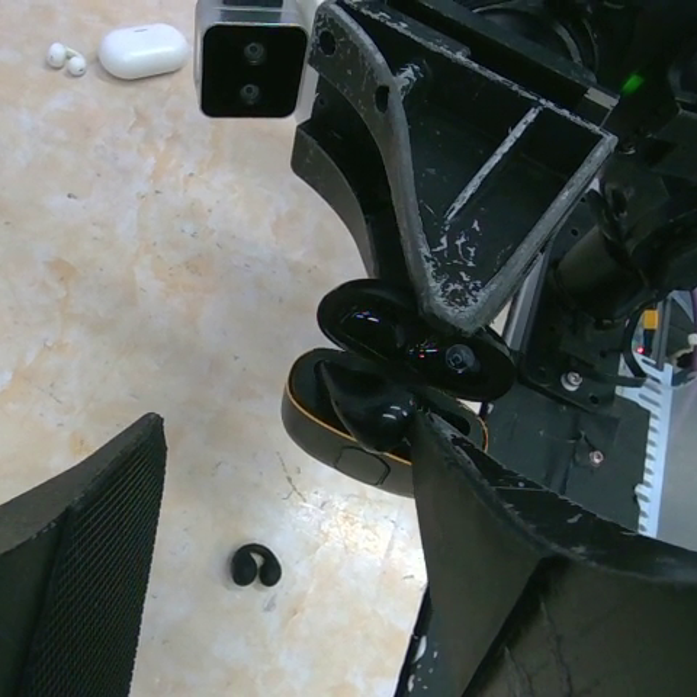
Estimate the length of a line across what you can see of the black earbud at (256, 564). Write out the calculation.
Real size: about 2.5 cm
Endpoints: (231, 564), (279, 564)
Apparent size = 279 - 231 = 48 px
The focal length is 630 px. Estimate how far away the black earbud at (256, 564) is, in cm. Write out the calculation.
Distance from the camera = focal length * real size / apparent size = 630 * 2.5 / 48 = 32.8 cm
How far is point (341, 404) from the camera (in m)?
0.15
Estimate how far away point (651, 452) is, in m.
0.42
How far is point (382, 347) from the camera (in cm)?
15.9
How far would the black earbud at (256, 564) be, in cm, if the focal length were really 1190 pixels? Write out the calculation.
Distance from the camera = focal length * real size / apparent size = 1190 * 2.5 / 48 = 62.0 cm
